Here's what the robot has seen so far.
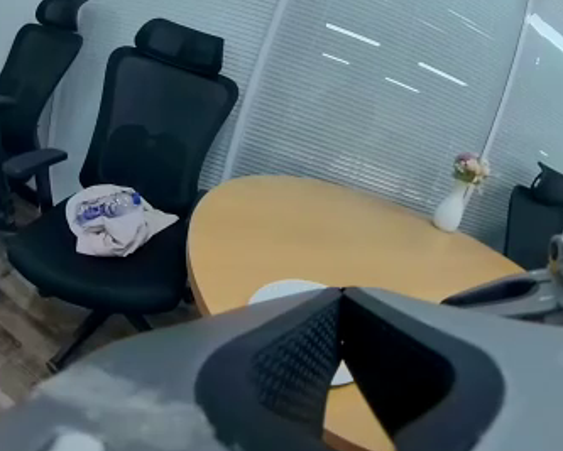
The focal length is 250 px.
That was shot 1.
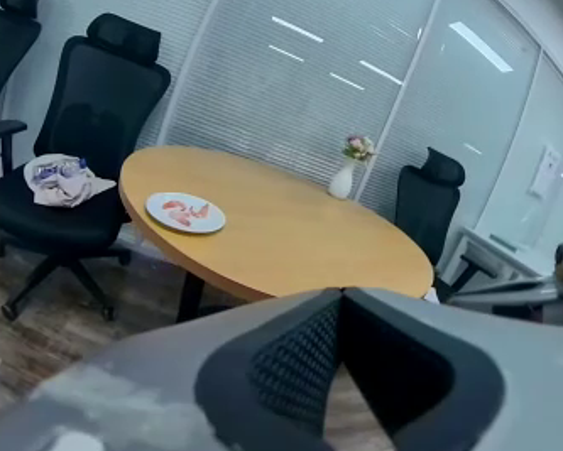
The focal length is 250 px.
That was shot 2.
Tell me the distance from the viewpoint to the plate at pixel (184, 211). 0.499 m
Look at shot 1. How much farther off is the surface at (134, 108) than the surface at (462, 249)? 0.130 m
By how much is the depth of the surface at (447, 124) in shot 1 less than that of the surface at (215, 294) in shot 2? 0.495 m
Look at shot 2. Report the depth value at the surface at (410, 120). 1.207 m
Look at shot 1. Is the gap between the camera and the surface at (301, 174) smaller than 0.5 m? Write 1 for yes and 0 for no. 0
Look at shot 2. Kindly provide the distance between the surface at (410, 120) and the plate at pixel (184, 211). 1.266 m
